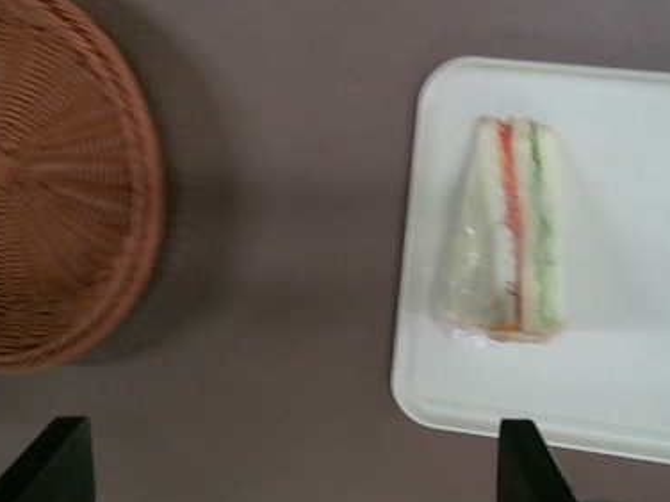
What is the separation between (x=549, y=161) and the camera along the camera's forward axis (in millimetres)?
452

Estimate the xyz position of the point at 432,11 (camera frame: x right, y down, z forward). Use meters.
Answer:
(0.064, -0.158, 0.444)

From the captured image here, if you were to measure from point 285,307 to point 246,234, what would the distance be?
6.2 centimetres

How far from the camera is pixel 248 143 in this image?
49.2 cm

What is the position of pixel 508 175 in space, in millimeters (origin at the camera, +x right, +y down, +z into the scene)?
(115, -51, 453)

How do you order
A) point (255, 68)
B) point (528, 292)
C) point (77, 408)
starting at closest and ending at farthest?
point (528, 292)
point (255, 68)
point (77, 408)

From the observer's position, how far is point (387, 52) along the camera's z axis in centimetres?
45.6

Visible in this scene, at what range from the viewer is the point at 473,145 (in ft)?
1.51

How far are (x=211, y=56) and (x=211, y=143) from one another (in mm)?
62

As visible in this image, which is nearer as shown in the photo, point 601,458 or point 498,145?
point 498,145

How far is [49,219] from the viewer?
0.52 meters

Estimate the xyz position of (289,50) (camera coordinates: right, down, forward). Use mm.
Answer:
(-31, -138, 469)

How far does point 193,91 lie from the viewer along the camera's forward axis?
1.605ft

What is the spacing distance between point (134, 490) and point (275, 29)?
0.40 meters

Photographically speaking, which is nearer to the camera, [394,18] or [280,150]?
[394,18]

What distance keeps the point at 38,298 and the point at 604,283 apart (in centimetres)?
42.0

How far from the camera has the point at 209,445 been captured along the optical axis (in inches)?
22.36

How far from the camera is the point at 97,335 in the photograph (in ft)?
1.62

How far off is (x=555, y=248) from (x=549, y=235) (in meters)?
0.01

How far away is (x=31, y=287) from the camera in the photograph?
54.2cm

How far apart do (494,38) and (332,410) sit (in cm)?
29.7

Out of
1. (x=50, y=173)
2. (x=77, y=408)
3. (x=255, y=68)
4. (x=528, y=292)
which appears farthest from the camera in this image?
(x=77, y=408)
